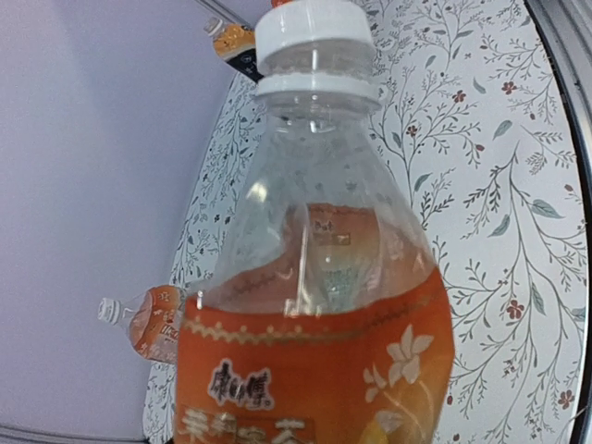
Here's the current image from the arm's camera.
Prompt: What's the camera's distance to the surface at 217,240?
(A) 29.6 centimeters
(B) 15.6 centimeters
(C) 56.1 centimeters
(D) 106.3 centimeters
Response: C

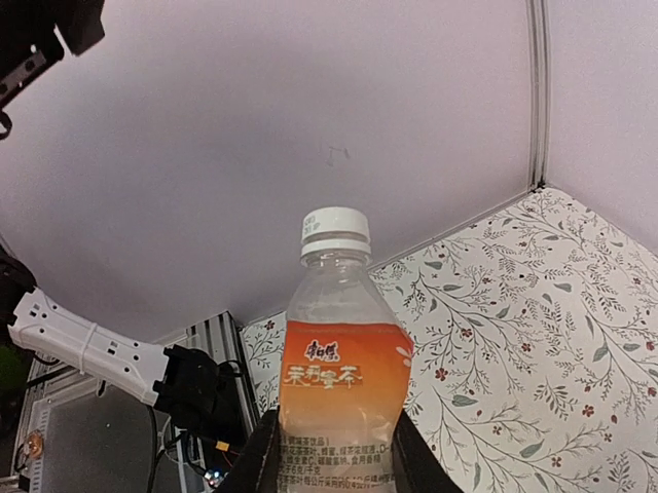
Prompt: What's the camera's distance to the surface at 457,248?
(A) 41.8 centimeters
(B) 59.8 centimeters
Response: B

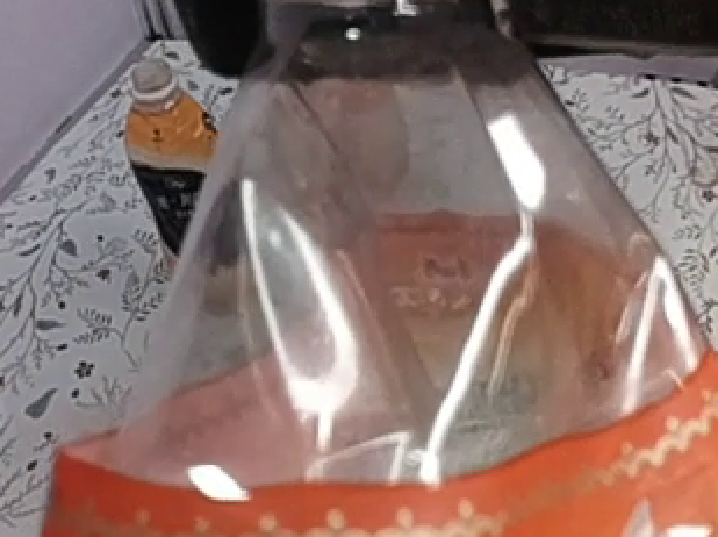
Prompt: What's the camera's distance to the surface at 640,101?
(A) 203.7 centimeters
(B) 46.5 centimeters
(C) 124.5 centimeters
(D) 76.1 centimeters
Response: D

